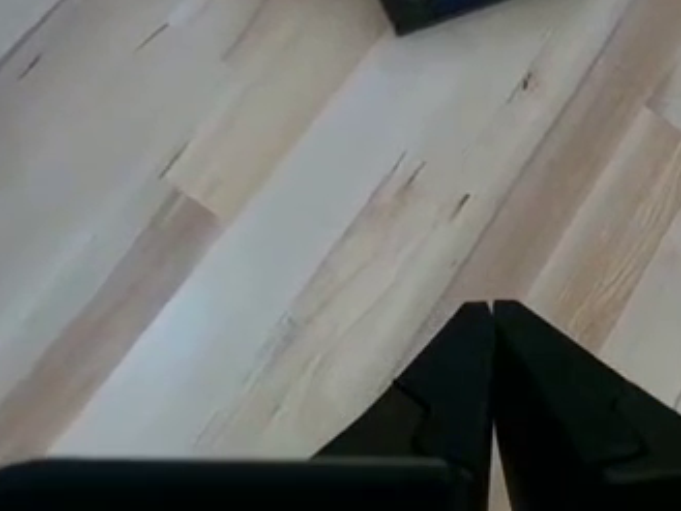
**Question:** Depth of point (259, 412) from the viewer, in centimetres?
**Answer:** Somewhere near 30.2 centimetres.

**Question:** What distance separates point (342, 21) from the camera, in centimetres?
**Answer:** That's 33.9 centimetres.

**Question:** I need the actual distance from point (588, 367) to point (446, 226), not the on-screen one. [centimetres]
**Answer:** Around 24.6 centimetres, point to point.

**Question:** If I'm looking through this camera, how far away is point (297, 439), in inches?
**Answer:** 11.8 inches or so.

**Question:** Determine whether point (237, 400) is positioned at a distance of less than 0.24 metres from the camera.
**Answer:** No.

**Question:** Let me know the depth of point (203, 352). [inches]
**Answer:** Depth: 12.0 inches.

